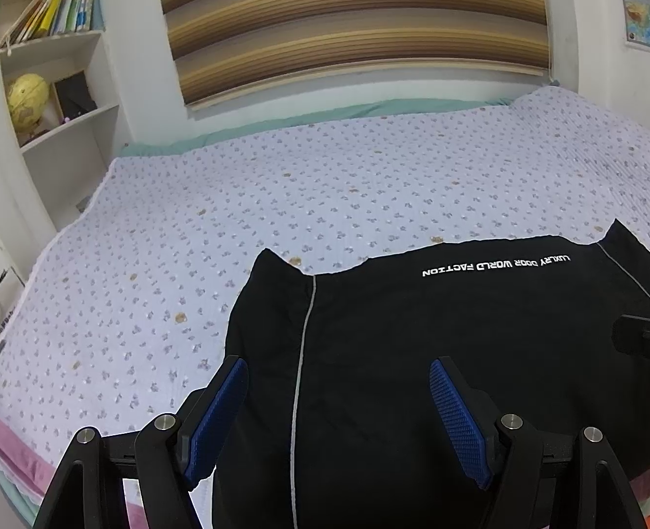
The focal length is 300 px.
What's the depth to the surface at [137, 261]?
0.599 meters
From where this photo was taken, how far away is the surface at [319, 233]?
0.556 meters
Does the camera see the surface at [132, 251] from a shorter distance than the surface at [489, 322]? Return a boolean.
false
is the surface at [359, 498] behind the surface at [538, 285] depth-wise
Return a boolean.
false
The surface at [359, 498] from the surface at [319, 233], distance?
0.459 meters
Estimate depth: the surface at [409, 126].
0.861 meters
